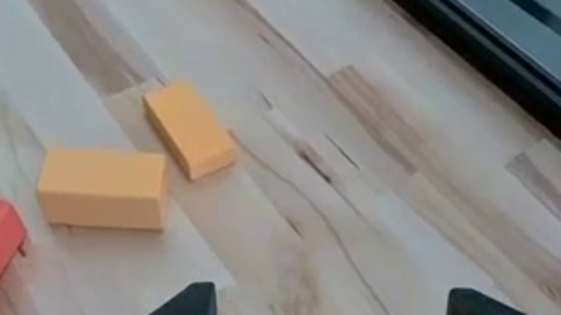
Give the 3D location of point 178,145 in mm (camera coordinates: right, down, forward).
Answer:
(-56, -6, 334)

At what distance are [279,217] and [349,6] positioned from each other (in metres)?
0.20

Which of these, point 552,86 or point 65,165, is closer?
point 65,165

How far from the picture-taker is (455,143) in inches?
14.68

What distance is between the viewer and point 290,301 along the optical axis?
0.30m

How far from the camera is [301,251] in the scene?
0.31 metres

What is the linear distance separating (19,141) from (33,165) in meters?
0.02

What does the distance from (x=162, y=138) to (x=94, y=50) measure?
92 millimetres

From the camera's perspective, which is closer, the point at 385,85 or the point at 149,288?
the point at 149,288

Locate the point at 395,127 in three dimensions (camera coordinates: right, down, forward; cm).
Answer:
(7.2, -1.8, 37.8)

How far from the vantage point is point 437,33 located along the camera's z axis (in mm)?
435

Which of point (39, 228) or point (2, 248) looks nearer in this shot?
point (2, 248)

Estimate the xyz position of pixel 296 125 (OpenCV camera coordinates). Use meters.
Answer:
(0.009, -0.019, 0.371)

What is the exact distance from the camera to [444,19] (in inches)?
16.82

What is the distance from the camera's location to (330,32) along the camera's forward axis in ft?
1.41

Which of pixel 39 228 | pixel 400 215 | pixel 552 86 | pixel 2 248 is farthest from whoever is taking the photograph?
pixel 552 86

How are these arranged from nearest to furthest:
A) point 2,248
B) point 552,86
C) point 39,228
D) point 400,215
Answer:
point 2,248
point 39,228
point 400,215
point 552,86

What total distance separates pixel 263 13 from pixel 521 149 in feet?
0.65

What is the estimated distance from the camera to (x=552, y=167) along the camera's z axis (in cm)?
36.7

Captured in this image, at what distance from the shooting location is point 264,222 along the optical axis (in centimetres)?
32.4

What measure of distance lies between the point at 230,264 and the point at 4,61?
8.05 inches

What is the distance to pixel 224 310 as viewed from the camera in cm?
29.0

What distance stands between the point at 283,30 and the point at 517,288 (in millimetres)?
231
